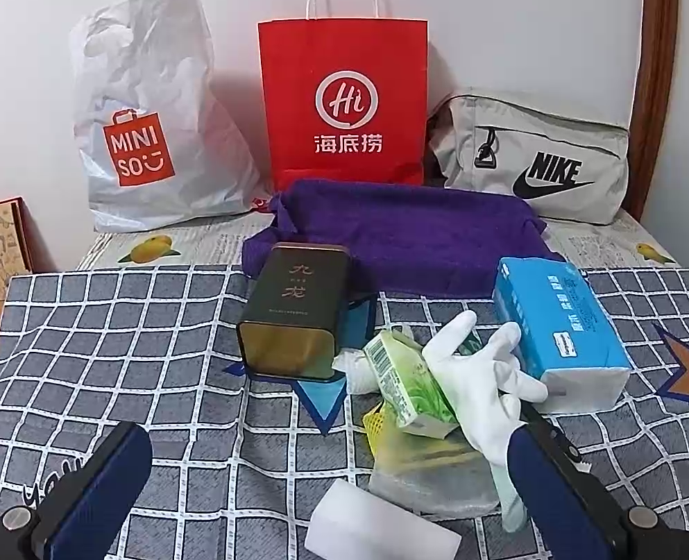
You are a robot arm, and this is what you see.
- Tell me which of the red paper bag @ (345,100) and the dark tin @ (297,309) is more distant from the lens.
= red paper bag
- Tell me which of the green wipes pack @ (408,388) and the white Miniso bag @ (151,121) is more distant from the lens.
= white Miniso bag
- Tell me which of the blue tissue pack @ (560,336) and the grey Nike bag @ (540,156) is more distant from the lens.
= grey Nike bag
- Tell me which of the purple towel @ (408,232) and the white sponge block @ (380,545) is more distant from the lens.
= purple towel
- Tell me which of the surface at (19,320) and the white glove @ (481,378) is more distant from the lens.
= surface at (19,320)
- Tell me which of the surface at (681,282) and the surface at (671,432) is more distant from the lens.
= surface at (681,282)
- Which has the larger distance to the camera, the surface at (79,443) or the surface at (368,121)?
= surface at (368,121)
